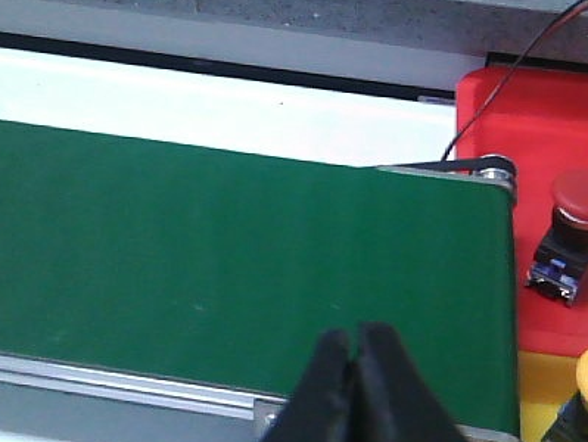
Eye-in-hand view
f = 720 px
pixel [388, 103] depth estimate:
56.5 centimetres
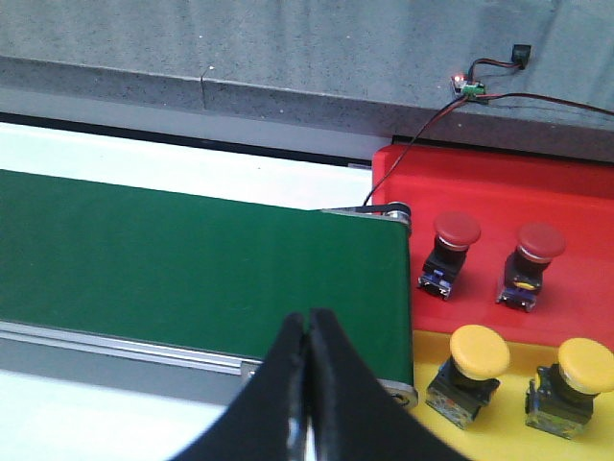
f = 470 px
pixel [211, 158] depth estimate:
57.8 centimetres
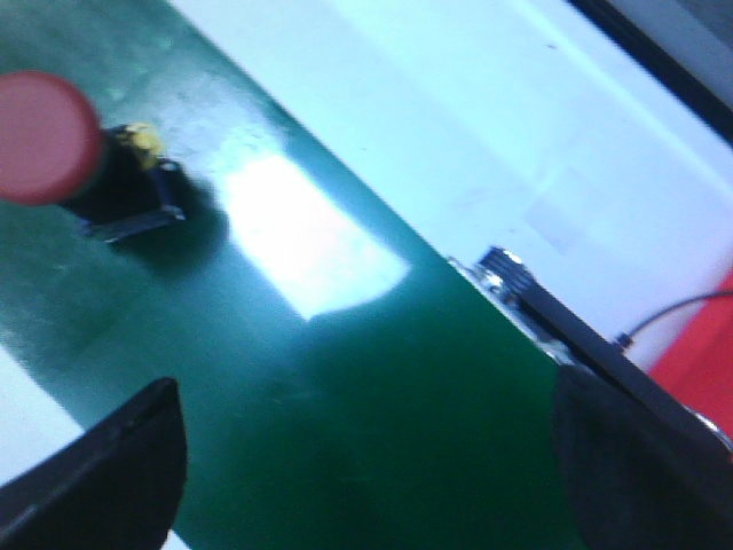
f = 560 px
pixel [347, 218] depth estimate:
22.5 centimetres
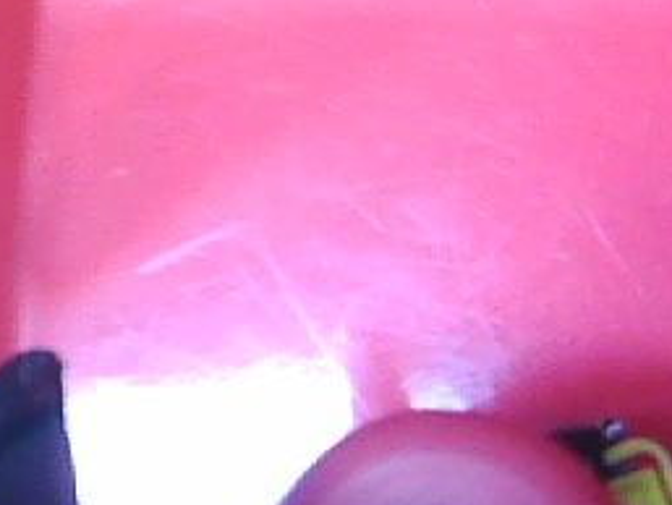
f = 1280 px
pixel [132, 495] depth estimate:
20.6 centimetres
